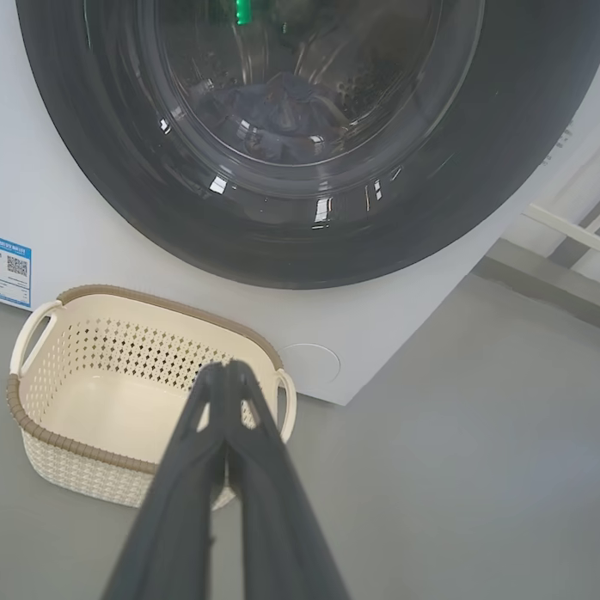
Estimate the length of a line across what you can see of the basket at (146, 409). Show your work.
Actual size ≈ 23.6 cm
Edge pixels: (121, 503), (176, 304)
Size in pixels = √((176 - 121)² + (503 - 304)²) = 206 px
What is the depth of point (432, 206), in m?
0.409
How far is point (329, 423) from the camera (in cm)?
66.4
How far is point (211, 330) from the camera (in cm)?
54.9
